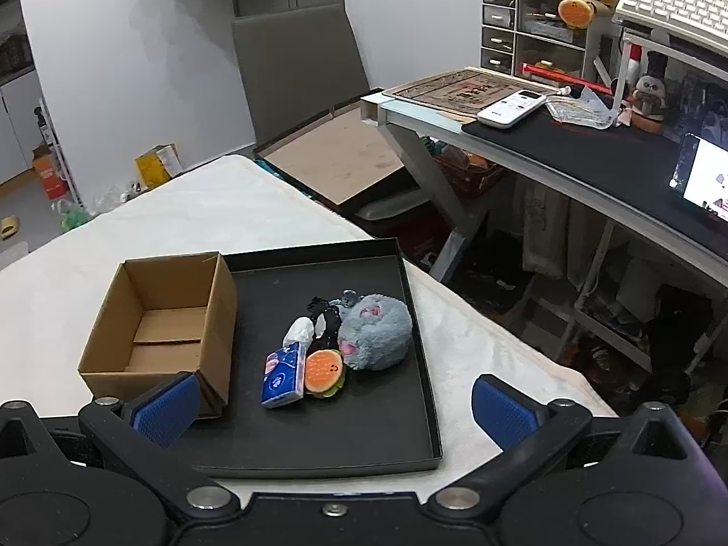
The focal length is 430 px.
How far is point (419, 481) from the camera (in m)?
0.375
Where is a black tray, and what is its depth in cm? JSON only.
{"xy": [379, 444], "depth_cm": 41.2}
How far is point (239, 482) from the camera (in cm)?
38.2
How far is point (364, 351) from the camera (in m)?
0.439
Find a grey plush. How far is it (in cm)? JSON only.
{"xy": [376, 334], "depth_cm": 44.4}
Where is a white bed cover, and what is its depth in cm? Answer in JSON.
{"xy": [11, 309], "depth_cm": 62.5}
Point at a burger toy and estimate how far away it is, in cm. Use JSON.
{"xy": [323, 374], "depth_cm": 45.0}
